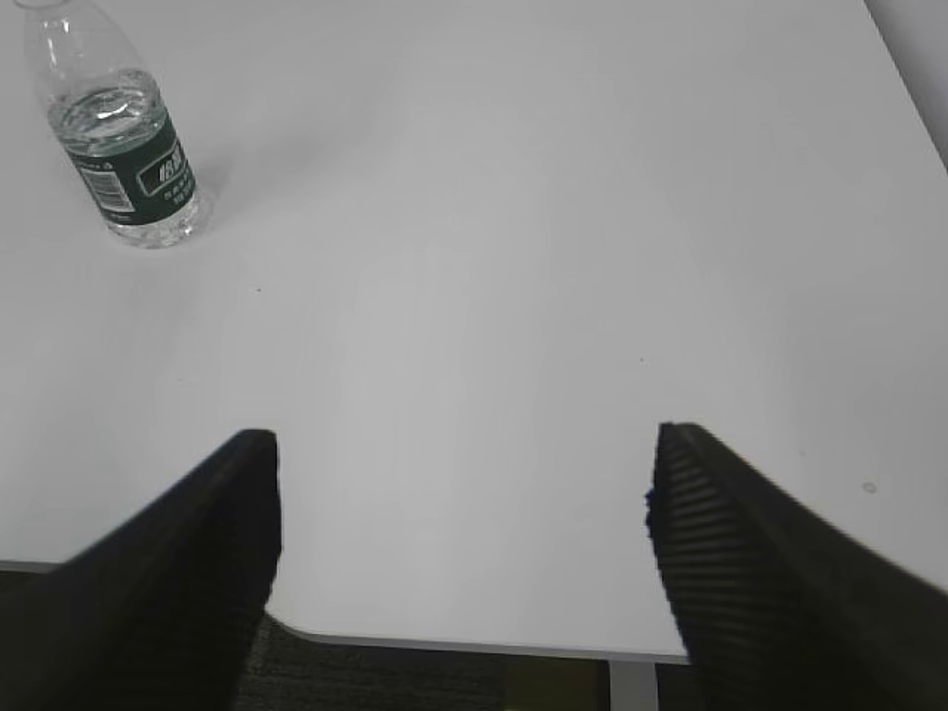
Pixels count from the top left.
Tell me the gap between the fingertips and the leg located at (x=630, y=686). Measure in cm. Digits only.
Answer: 30.5
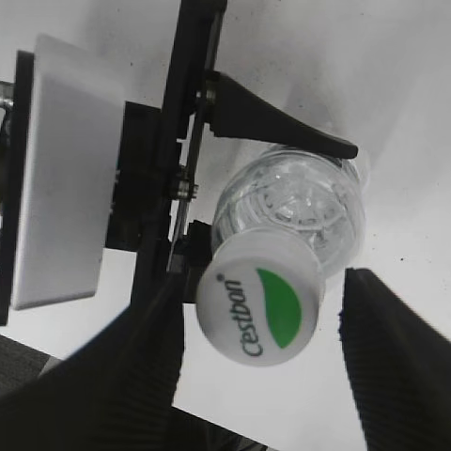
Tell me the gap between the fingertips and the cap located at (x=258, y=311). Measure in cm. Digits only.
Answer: 1.6
